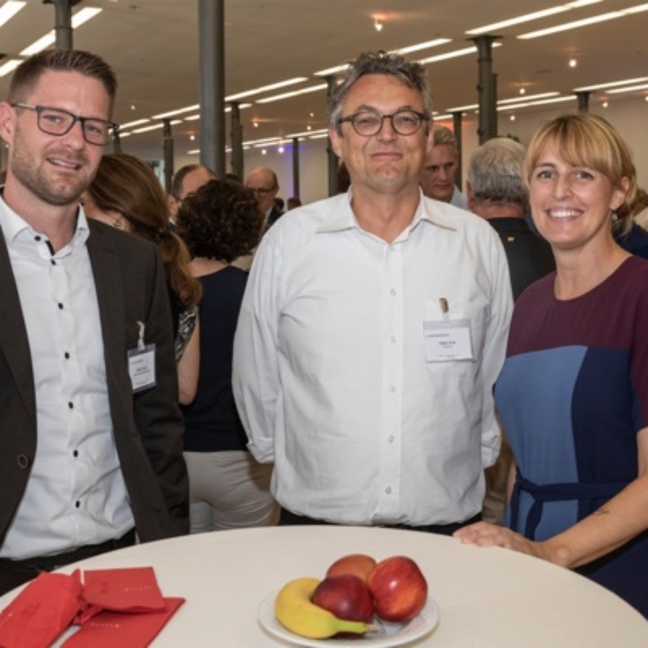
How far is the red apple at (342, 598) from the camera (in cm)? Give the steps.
Edge pixels: (311, 598), (372, 598)
Physical size ≈ 8.7 cm
Size in pixels = 372 − 311 = 61 px
Focal length ≈ 1010 px
Depth = focal length × physical size / size in pixels = 1010 × 8.7 / 61 = 144.0 cm
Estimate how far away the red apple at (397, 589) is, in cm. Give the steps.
Edge pixels: (398, 555), (398, 622)
Physical size ≈ 9.7 cm
Size in pixels = 622 − 555 = 67 px
Depth = focal length × physical size / size in pixels = 1010 × 9.7 / 67 = 146.2 cm
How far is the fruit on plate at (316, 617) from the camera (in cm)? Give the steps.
Edge pixels: (295, 578), (362, 634)
Physical size ≈ 12.2 cm
Size in pixels = √((362 − 295)² + (634 − 578)²) = 87 px
Depth = focal length × physical size / size in pixels = 1010 × 12.2 / 87 = 141.6 cm
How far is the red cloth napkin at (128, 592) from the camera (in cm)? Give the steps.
Edge pixels: (81, 592), (160, 588)
Physical size ≈ 12.6 cm
Size in pixels = √((160 − 81)² + (592 − 588)²) = 79 px
Depth = focal length × physical size / size in pixels = 1010 × 12.6 / 79 = 161.1 cm
